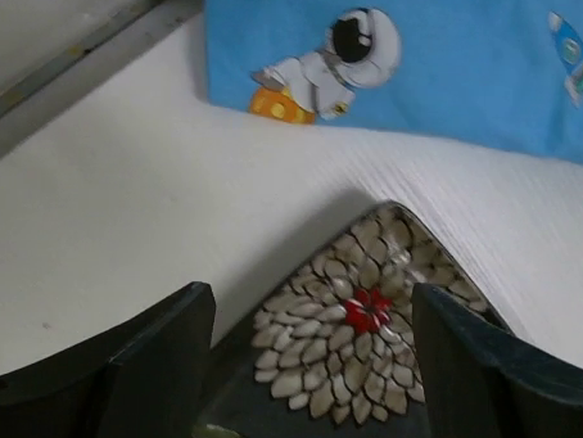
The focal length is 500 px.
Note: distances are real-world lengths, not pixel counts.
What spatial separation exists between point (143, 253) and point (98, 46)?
0.118 meters

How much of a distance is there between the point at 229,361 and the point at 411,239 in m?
0.116

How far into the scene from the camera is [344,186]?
27.8 cm

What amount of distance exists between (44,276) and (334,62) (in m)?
0.178

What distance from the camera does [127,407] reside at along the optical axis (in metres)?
0.088

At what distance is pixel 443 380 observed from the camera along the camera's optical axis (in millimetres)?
102

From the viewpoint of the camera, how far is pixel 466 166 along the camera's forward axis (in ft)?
0.952

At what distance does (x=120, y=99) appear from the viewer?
253 millimetres

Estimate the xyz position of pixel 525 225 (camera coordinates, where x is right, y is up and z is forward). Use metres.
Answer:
(0.146, -0.004, 0.302)

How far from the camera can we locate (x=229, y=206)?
26.8 cm

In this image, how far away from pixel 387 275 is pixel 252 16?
0.149 meters

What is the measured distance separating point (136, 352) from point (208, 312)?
53mm

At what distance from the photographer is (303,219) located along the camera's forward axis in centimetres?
27.6

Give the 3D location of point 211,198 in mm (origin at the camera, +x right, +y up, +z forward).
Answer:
(-41, 10, 266)

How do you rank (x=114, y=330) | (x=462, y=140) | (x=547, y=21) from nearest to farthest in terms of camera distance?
(x=114, y=330) → (x=547, y=21) → (x=462, y=140)

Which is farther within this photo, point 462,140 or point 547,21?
point 462,140

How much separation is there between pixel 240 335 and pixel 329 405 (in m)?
0.071

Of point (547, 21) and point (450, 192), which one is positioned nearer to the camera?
point (547, 21)

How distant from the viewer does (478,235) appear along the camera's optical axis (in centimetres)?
29.7

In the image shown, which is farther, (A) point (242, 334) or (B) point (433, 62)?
(A) point (242, 334)

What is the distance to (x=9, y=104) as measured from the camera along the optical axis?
0.926 ft

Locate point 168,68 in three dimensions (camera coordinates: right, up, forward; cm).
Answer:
(-6.0, 7.4, 25.4)

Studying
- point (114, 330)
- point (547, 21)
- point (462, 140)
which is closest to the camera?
point (114, 330)
